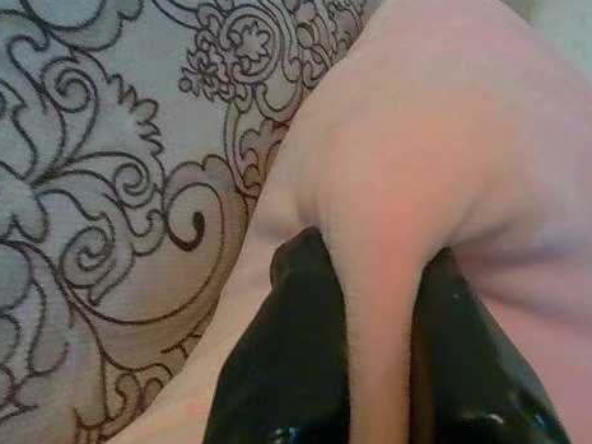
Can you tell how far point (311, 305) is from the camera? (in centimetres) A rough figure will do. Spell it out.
six centimetres
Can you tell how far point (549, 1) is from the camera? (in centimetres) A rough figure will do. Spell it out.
eighty-one centimetres
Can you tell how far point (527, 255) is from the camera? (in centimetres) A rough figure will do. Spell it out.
ten centimetres
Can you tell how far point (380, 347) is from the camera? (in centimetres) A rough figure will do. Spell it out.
seven centimetres
